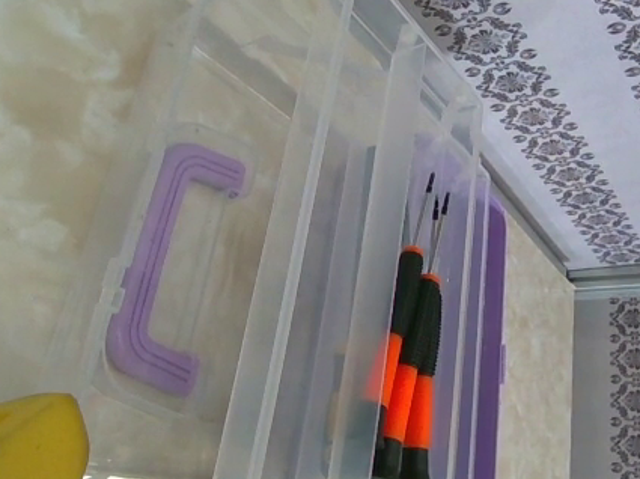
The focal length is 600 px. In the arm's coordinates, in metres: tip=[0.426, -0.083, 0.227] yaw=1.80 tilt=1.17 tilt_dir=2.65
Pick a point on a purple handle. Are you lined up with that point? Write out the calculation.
Purple handle: pixel (145, 268)
Spot straight below the gripper: left of the image
Error right in the image ≈ 0.092 m
Error up in the image ≈ 0.066 m
Image right, in the arm's axes = (cos(yaw), sin(yaw)) = (cos(1.80), sin(1.80)) = (-0.227, 0.974)
Image up, in the arm's axes = (-sin(yaw), cos(yaw)) = (-0.974, -0.227)
Move = error right × image right + error up × image up = 0.092 × (-0.227, 0.974) + 0.066 × (-0.974, -0.227) = (-0.085, 0.075) m
Goal = tip + move = (0.426, -0.083) + (-0.085, 0.075) = (0.341, -0.008) m
Length of the move = √((-0.085)² + 0.075²) = 0.113 m
Lined up (within 0.02 m)? 0.113 ≥ 0.02, so no
